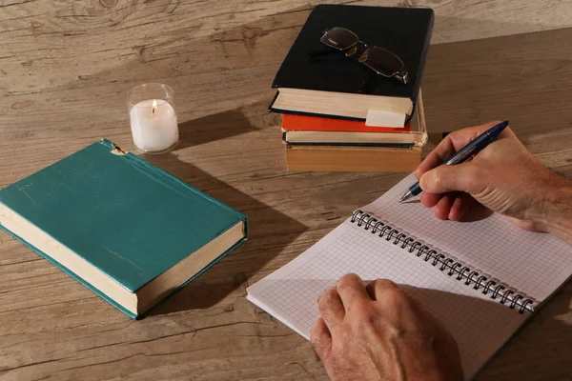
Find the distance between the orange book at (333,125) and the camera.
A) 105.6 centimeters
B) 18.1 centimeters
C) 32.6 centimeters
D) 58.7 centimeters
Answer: A
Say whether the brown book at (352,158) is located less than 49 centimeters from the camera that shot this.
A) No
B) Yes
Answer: A
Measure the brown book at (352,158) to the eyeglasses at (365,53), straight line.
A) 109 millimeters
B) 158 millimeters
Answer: A
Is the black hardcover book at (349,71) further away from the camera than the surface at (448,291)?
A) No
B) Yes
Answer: B
